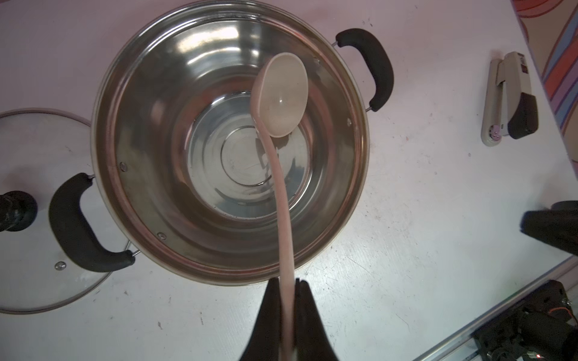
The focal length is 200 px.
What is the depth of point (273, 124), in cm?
25.5
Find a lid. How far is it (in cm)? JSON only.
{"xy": [53, 286], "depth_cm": 26.8}
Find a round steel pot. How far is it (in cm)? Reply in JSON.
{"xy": [179, 159], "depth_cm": 27.7}
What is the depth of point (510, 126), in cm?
33.4
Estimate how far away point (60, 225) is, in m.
0.17
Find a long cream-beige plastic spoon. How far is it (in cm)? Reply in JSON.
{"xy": [280, 91], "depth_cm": 24.3}
